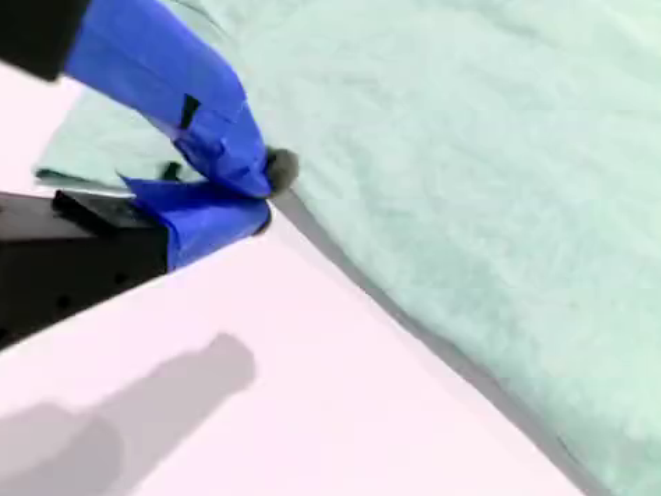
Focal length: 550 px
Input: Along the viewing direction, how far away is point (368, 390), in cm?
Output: ~12 cm
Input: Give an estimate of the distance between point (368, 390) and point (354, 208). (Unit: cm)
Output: ~4 cm
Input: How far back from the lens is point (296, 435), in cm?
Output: ~12 cm
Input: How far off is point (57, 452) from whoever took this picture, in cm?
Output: ~12 cm
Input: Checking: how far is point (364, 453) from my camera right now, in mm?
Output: ~112 mm
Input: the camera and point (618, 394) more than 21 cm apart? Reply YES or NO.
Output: NO
